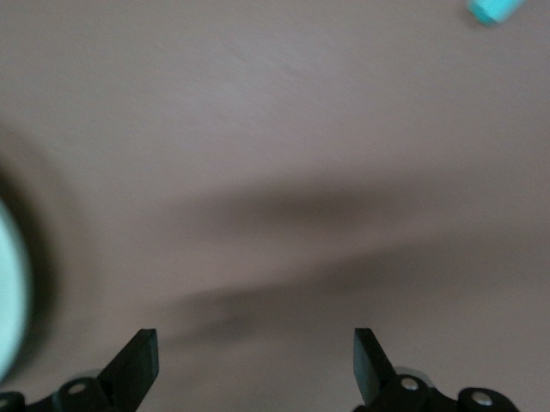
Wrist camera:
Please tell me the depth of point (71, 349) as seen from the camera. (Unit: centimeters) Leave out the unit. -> 22
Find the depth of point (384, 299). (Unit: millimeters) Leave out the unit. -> 213
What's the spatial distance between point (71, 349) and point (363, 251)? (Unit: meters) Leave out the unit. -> 0.21
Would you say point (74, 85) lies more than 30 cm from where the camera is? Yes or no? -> No
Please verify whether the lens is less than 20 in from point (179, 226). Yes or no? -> Yes
